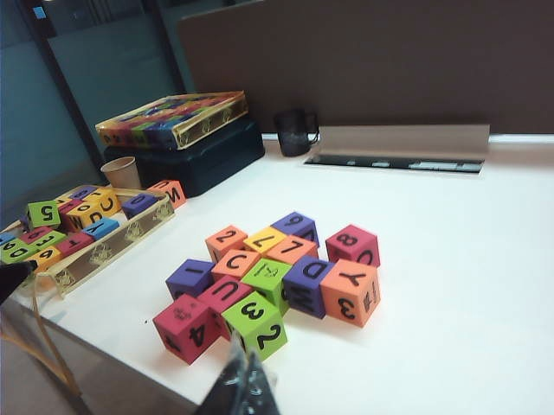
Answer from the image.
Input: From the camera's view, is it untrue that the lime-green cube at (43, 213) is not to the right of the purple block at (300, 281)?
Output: No.
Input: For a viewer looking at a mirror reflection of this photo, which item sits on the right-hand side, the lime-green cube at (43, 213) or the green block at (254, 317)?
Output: The lime-green cube.
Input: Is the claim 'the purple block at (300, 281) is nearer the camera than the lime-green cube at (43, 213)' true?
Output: Yes.
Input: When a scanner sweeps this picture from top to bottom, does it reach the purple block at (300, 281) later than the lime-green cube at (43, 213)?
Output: Yes.
